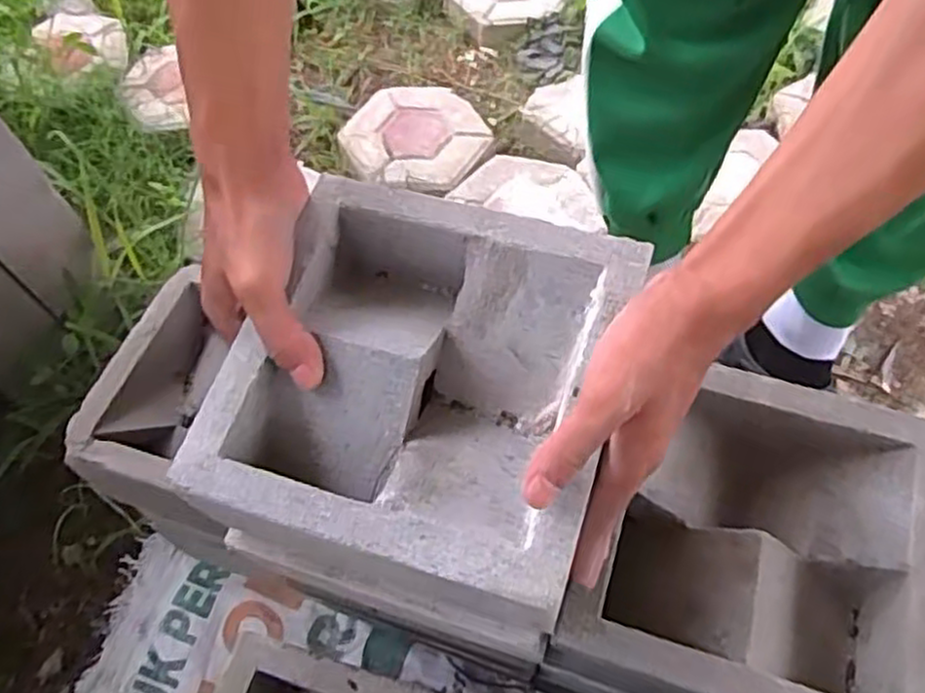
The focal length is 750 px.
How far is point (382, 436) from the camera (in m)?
0.373
